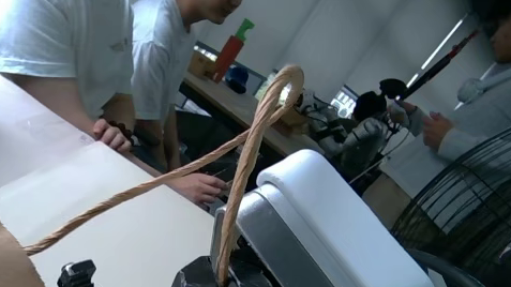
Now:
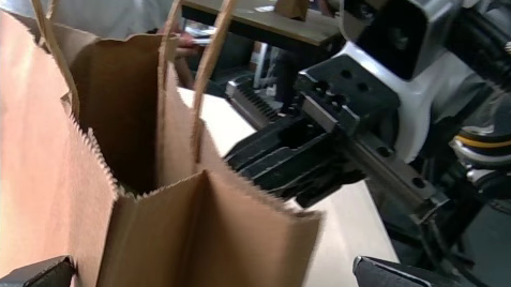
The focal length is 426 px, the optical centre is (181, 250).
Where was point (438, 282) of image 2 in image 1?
on the gripper
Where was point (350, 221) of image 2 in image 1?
out of view
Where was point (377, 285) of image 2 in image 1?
on the gripper
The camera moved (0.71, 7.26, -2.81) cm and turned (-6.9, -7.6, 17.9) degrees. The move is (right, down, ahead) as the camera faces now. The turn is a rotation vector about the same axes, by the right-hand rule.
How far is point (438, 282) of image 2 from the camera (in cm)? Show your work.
In image 1: it moves with the camera, so can't triangulate
Depth by eye ≈ 7.8 cm
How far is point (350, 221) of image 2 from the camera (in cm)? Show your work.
In image 1: out of view, so can't triangulate
Depth by eye ≈ 41.6 cm
